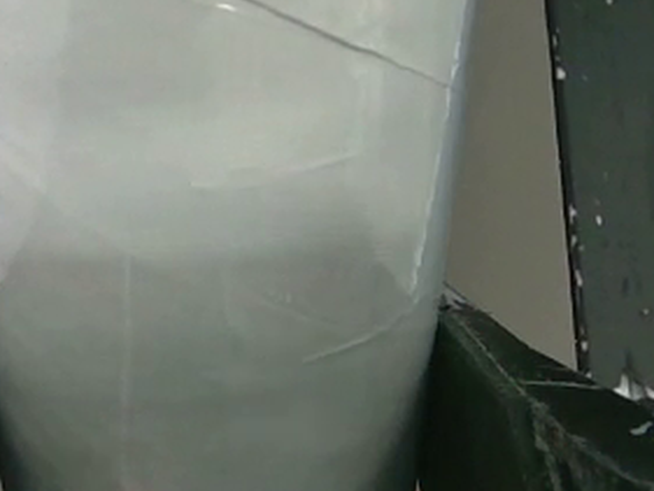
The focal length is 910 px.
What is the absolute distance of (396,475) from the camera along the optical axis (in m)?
0.120

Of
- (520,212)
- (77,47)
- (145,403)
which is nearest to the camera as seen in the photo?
(77,47)

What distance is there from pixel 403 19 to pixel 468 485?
0.060 m

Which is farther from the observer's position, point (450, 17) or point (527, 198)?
point (527, 198)

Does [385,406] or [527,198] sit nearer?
[385,406]

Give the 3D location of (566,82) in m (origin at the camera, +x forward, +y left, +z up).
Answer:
(0.342, -0.086, 0.060)

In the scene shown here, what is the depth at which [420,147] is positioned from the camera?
0.301 ft

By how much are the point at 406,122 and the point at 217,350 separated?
0.095ft

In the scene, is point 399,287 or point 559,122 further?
point 559,122

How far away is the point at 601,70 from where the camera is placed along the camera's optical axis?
34.1 centimetres

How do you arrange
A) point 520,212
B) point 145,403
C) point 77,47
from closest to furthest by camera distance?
1. point 77,47
2. point 145,403
3. point 520,212

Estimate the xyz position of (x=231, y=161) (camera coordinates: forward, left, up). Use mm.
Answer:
(80, 9, 7)

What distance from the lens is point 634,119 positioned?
333 mm

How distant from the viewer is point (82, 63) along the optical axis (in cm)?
7.5

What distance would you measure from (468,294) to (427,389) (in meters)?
0.203

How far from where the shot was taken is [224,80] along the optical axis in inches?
3.01

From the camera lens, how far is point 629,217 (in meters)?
0.325

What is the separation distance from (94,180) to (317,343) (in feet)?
0.095

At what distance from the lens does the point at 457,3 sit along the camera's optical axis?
0.292 feet

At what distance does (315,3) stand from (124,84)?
1.8 cm

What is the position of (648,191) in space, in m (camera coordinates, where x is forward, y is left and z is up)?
(0.326, -0.108, 0.019)

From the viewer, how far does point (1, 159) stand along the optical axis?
0.082m

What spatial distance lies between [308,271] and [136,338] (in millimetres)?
18
